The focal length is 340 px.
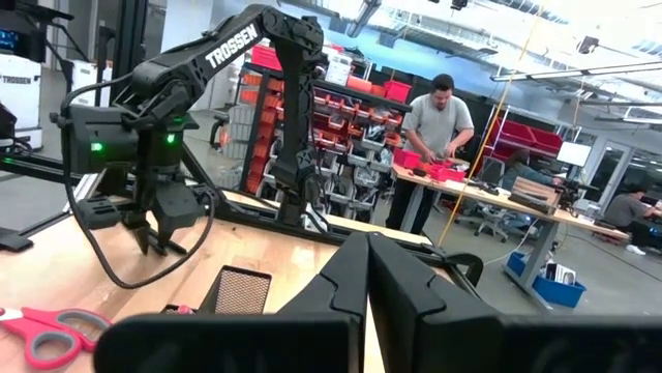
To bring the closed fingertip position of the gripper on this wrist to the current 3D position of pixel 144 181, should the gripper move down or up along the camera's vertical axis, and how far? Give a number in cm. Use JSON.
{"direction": "up", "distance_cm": 2.7}

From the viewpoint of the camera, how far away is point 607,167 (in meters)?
4.710

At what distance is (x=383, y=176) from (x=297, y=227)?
5.947 ft

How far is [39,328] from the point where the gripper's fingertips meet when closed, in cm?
38.9

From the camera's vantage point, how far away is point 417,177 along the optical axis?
2.357m

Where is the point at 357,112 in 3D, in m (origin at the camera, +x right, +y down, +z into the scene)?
(0.168, -0.527, 2.324)

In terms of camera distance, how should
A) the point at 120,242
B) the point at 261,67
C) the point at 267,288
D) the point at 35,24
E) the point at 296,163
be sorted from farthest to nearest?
the point at 35,24, the point at 261,67, the point at 296,163, the point at 120,242, the point at 267,288

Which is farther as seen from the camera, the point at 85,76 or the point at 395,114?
the point at 85,76

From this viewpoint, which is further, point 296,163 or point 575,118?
point 575,118

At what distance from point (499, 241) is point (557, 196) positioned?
4.637ft

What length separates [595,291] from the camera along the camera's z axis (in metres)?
3.111

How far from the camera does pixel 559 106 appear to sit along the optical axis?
4.908 meters

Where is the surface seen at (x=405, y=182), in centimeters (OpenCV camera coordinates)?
(58.0, -4.2, 265.8)

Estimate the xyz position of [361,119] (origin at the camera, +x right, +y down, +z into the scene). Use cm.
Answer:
(19.9, -48.1, 234.7)

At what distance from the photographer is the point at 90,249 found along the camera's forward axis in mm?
486

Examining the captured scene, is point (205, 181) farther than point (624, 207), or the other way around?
point (624, 207)

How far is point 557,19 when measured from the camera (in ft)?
12.961

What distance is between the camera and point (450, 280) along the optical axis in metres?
0.719

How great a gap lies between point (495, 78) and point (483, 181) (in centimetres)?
262.3

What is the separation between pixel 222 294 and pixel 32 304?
8.40 inches

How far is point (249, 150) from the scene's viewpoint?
8.684 feet

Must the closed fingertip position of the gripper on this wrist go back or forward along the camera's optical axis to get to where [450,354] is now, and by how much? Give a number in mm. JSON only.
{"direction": "back", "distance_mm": 63}

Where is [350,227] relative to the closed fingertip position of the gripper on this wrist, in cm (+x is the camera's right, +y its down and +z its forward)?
(3.1, 7.7, 70.7)

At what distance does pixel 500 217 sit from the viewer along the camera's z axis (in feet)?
12.817

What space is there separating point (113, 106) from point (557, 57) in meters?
5.581

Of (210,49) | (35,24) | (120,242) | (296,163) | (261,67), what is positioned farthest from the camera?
(35,24)

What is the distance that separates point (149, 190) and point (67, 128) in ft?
0.376
